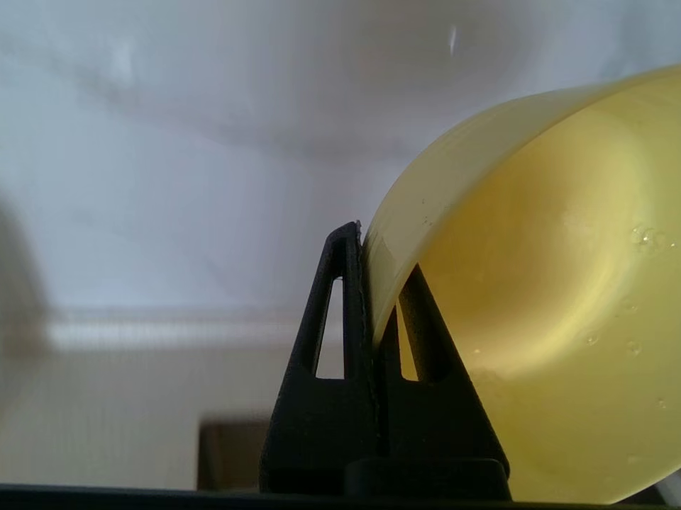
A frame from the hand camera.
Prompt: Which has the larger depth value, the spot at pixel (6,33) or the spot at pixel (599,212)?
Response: Looks like the spot at pixel (6,33).

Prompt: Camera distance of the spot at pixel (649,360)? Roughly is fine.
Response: Roughly 17 cm.

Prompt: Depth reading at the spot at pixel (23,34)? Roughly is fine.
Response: The spot at pixel (23,34) sits about 33 cm away.

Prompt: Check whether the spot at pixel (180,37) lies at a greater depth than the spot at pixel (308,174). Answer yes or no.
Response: no

